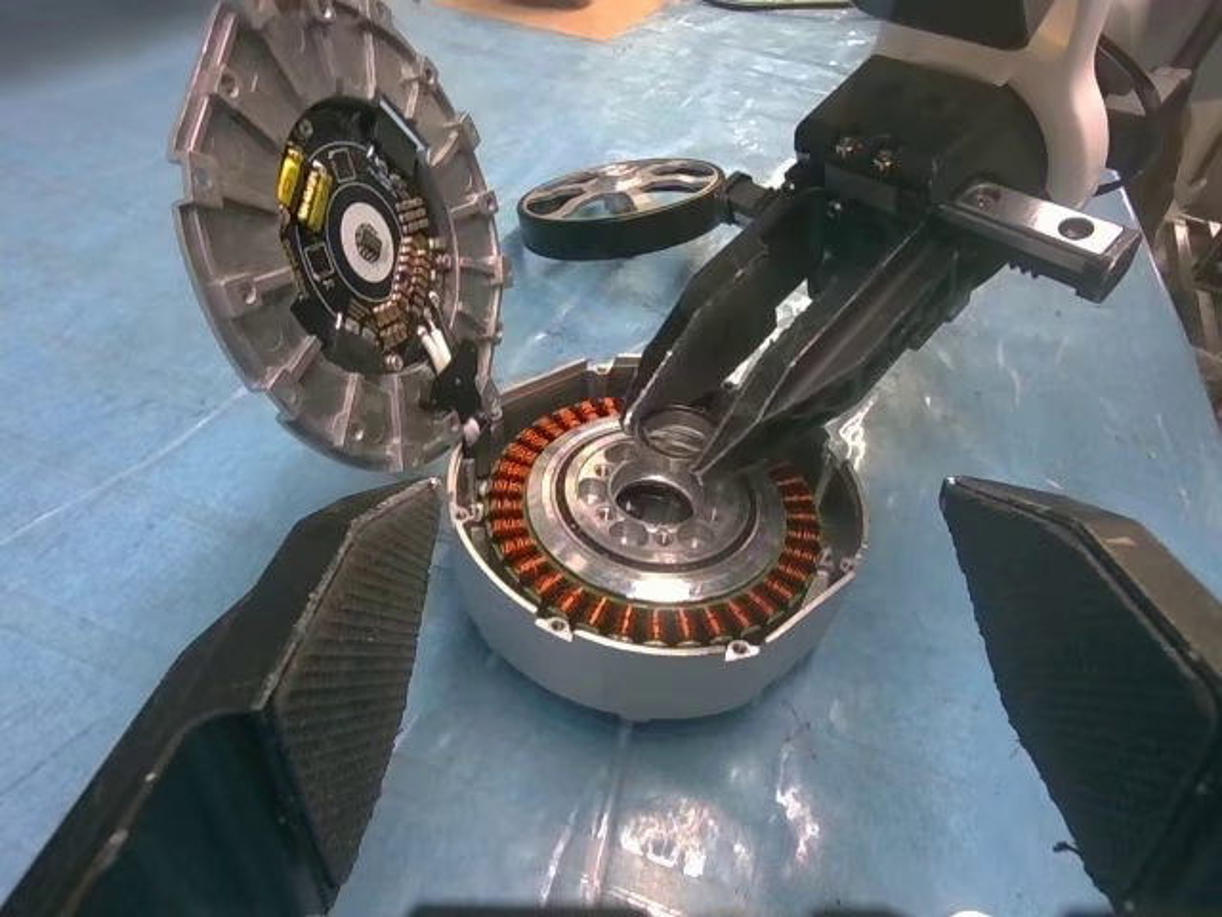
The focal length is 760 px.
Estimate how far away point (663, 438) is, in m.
0.173
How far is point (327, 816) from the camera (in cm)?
6.9
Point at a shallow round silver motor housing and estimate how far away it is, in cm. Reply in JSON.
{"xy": [634, 677], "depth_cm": 13.5}
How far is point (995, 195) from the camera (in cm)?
15.3
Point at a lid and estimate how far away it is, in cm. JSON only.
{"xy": [337, 209], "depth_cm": 13.5}
